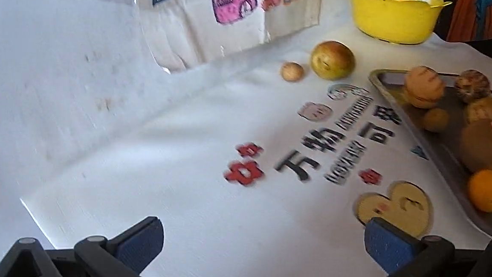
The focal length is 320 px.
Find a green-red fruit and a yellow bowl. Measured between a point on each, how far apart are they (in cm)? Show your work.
Green-red fruit: at (332, 60), depth ≈ 37.6 cm
Yellow bowl: at (395, 15), depth ≈ 49.3 cm
Difference in the image plane ≈ 19.3 cm
Depth difference = 49.3 - 37.6 = 11.7 cm
Straight-line distance = √(difference in the image plane² + depth difference²) = √(19.3² + 11.7²) = 22.6 cm
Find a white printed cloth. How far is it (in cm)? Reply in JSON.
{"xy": [218, 189], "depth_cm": 24.3}
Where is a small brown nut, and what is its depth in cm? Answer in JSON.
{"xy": [292, 71], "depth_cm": 39.2}
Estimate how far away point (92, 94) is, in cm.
25.9
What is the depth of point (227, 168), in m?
0.262
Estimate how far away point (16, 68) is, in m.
0.188
